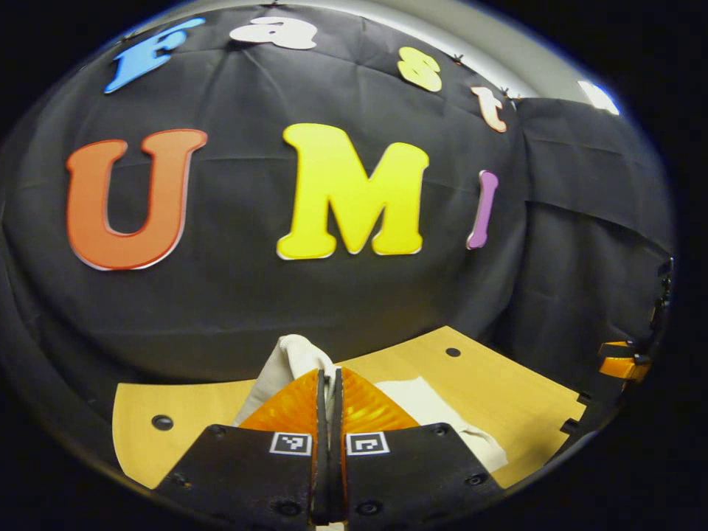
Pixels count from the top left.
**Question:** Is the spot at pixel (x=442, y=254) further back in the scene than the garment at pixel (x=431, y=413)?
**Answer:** Yes.

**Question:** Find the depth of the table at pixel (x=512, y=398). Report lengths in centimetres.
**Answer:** I'd estimate 42.7 centimetres.

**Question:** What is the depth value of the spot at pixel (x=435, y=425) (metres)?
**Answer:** 0.062 metres or so.

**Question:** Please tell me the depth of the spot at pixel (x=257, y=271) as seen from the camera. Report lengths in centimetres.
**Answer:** The depth is 41.0 centimetres.

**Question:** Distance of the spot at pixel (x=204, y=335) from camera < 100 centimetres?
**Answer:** Yes.

